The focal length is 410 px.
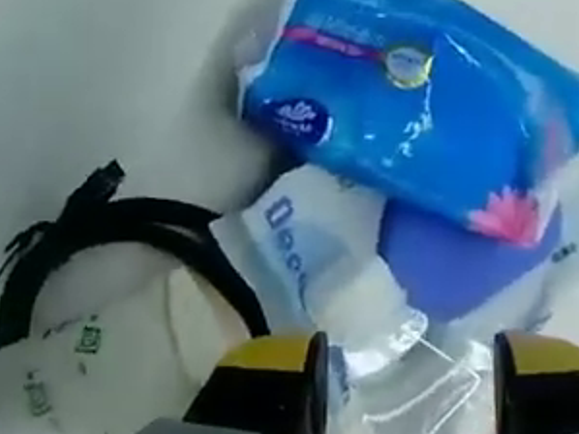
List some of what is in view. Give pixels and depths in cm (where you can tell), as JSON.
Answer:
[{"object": "coiled black cable", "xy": [115, 243]}, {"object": "white paper cup", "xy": [105, 359], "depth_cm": 15.3}, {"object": "blue plastic tissue pack", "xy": [425, 107], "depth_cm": 13.3}, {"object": "clear plastic bottle", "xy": [415, 407]}]

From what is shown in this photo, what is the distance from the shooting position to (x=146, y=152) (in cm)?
16.2

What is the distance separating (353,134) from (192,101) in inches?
2.90

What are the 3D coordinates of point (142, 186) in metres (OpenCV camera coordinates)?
(-0.061, -0.010, 0.161)

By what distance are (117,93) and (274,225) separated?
0.090 metres

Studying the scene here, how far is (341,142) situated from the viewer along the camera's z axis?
13.7cm

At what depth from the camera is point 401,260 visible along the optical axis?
0.165 metres

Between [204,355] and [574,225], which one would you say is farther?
[574,225]

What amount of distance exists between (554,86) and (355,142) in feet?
0.259

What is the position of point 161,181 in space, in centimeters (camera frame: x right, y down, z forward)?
(-5.3, -1.3, 16.3)

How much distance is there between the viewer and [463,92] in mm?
130

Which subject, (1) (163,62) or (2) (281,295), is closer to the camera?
(2) (281,295)

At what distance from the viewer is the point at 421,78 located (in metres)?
0.129

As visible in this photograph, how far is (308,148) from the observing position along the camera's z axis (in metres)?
0.139

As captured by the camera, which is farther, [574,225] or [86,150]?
[574,225]

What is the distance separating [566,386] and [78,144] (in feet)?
0.598

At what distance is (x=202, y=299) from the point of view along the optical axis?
0.162 m

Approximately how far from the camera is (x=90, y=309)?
15.3cm
